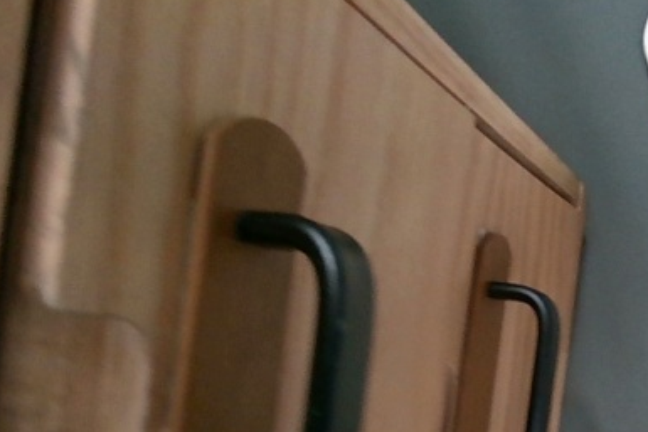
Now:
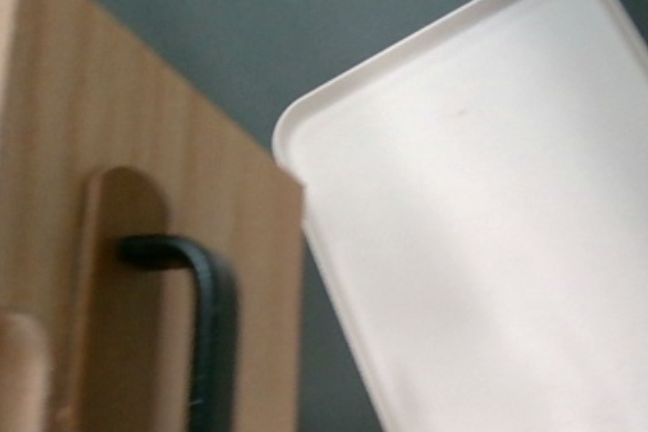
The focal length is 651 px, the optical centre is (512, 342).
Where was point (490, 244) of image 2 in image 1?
out of view
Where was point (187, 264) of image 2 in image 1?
moved
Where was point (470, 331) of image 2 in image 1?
out of view
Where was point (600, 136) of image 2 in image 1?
out of view
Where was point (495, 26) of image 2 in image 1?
out of view
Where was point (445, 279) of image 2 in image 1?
out of view
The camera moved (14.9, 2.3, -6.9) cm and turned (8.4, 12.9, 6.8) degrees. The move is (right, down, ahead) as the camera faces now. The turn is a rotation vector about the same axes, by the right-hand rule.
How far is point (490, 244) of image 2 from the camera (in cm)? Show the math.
Match in image 1: out of view, so can't triangulate
Depth ≈ 44.8 cm
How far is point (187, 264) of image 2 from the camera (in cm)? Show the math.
Match in image 1: it moved, so can't triangulate
Depth ≈ 20.1 cm
